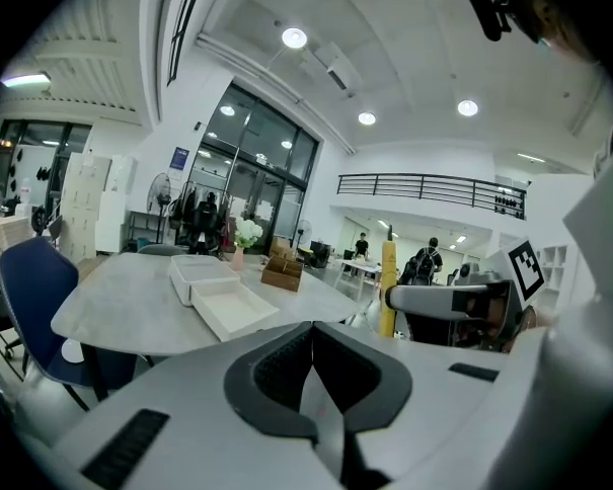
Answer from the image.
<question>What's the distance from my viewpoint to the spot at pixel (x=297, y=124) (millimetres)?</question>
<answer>4321 millimetres</answer>
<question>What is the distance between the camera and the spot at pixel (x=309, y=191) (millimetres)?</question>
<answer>5042 millimetres</answer>
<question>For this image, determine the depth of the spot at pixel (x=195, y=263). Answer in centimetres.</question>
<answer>53.3 centimetres</answer>
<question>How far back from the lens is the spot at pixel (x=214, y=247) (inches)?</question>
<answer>102.0 inches</answer>
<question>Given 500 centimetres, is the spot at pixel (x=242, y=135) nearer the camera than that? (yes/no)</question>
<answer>yes</answer>
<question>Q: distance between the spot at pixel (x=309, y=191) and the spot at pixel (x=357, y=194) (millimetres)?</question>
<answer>1703 millimetres</answer>
